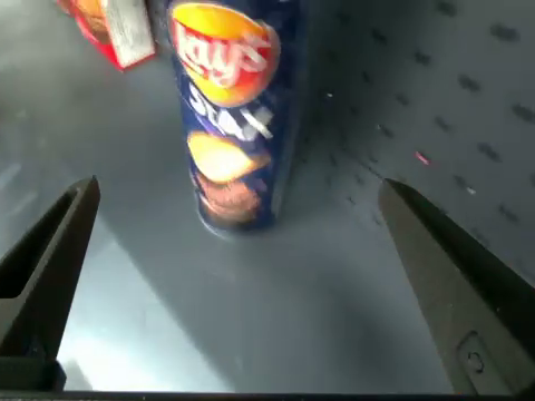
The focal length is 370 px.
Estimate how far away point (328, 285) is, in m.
0.272
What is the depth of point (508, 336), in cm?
6.8
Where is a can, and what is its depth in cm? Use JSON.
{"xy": [235, 38], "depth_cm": 15.1}
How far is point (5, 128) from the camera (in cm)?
36.8
